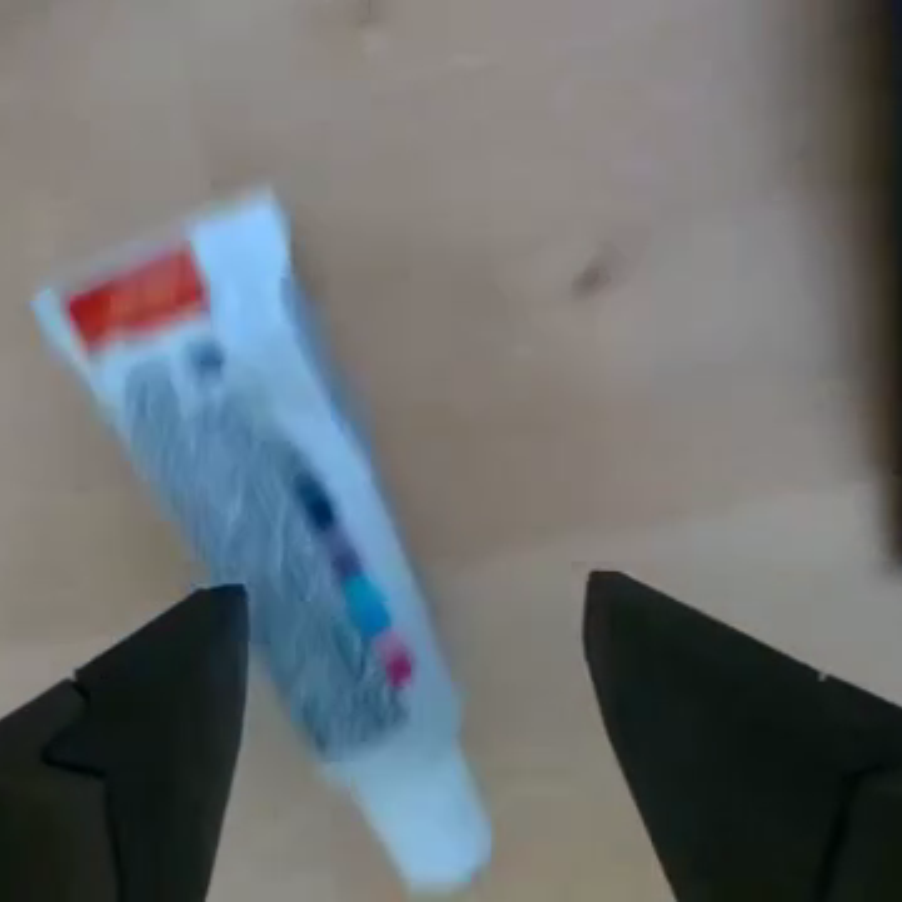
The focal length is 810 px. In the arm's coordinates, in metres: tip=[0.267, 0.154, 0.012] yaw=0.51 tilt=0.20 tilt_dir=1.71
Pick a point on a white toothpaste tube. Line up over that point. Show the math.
White toothpaste tube: at (269, 542)
Spot straight below the gripper: (405, 585)
Error right in the image ≈ -0.019 m
Error up in the image ≈ 0.006 m
Image right, in the arm's axes = (cos(yaw), sin(yaw)) = (cos(0.51), sin(0.51)) = (0.873, 0.488)
Image up, in the arm's axes = (-sin(yaw), cos(yaw)) = (-0.488, 0.873)
Move = error right · image right + error up · image up = -0.019 · (0.873, 0.488) + 0.006 · (-0.488, 0.873) = (-0.020, -0.004) m
Goal = tip + move = (0.267, 0.154) + (-0.020, -0.004) = (0.247, 0.150) m
Distance to move = √((-0.020)² + (-0.004)²) = 0.02040 m
Lined up already (within 0.02 m)? 0.02040 ≥ 0.02, so no
